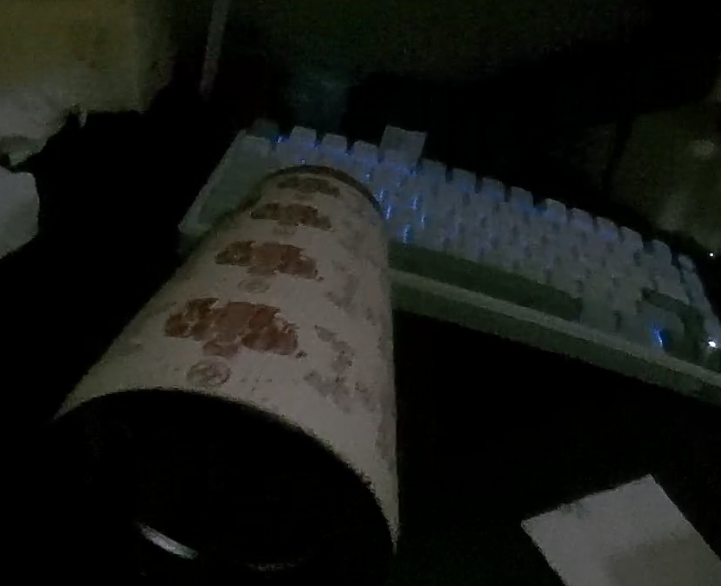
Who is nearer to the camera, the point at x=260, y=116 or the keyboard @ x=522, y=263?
The keyboard @ x=522, y=263

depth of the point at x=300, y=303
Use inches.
5.8 in

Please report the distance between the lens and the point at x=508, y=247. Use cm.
34.2 cm

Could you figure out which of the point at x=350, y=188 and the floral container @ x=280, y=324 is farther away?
The point at x=350, y=188

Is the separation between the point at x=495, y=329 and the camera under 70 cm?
Yes

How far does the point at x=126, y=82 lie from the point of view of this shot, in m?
0.378 m

